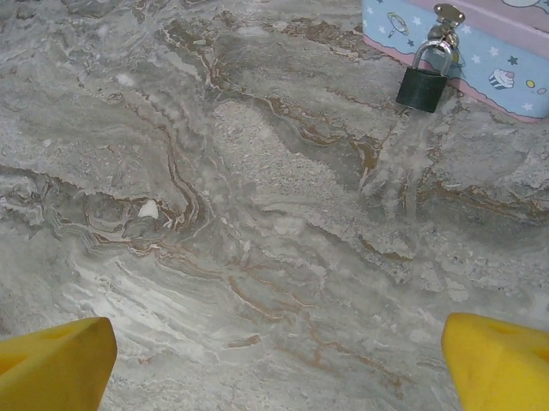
Which is closer: the pale blue tin at (489,47), the surface at (411,114)? Return JSON.
=> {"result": "pale blue tin at (489,47)"}
Range to the dark padlock at (422,86) in centimeters? Return JSON.
=> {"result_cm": 25.6}
Who's farther from the camera here, the surface at (256,14) or the surface at (129,268)? Return JSON.
=> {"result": "surface at (256,14)"}
farther from camera: the surface at (208,16) or the surface at (534,187)? Return JSON.
=> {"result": "surface at (208,16)"}
Checking: how far is the surface at (96,197) from my camera right now in centimeters? Return JSON.
=> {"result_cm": 32.9}
